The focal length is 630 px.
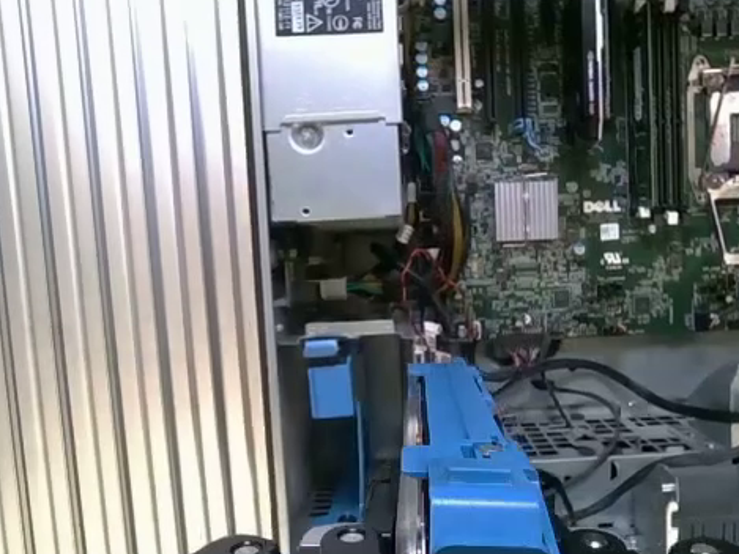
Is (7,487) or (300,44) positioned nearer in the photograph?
(300,44)

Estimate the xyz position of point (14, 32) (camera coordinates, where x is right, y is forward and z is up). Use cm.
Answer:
(-26.2, 48.1, 18.1)

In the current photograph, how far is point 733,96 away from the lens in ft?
1.410

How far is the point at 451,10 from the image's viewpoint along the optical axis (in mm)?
437

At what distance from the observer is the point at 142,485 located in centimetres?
48.3

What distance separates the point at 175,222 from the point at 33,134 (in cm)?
12.8

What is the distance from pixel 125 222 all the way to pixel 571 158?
334 millimetres

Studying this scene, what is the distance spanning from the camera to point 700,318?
43.6 cm

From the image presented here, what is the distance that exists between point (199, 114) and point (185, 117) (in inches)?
0.43

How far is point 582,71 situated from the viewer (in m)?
0.373

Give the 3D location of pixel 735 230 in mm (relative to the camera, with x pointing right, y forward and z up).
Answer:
(262, 434, 34)

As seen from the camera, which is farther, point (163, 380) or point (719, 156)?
point (163, 380)

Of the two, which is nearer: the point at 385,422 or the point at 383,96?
the point at 383,96

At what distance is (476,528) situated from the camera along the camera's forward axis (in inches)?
3.71

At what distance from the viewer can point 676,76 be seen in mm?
430

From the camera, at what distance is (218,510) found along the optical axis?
47.9 centimetres

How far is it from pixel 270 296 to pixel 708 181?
320mm
